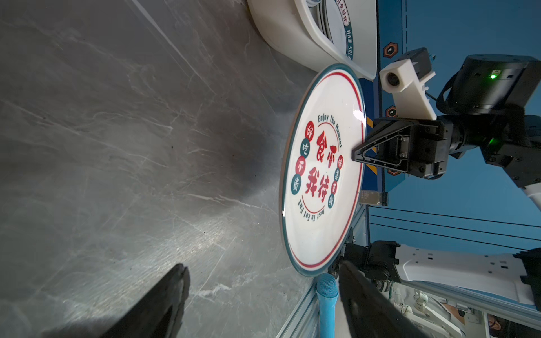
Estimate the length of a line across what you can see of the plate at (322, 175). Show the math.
Real span: about 19.1 cm
Edge pixels: (306, 275), (338, 64)
Span in the image = sqrt((338 - 306)^2 + (275 - 64)^2) = 213 px
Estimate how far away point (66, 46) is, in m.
0.13
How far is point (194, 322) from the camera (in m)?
0.21
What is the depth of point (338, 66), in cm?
18.6
